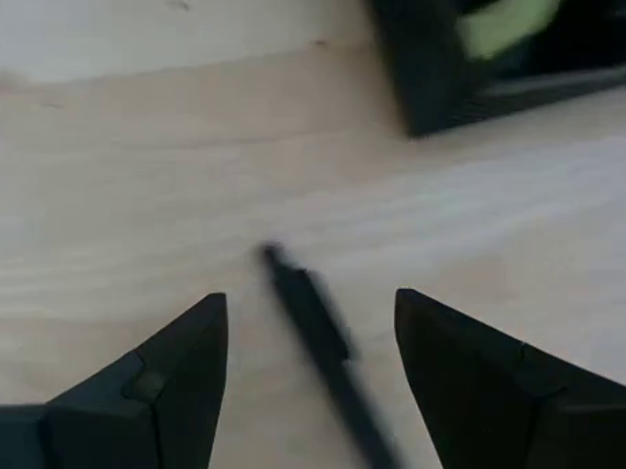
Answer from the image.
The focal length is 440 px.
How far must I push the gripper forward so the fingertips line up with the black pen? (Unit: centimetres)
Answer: 1.1 centimetres
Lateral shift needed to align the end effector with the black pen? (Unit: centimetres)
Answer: 0.5 centimetres to the right
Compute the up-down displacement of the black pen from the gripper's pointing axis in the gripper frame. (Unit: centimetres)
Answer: 1.9 centimetres down
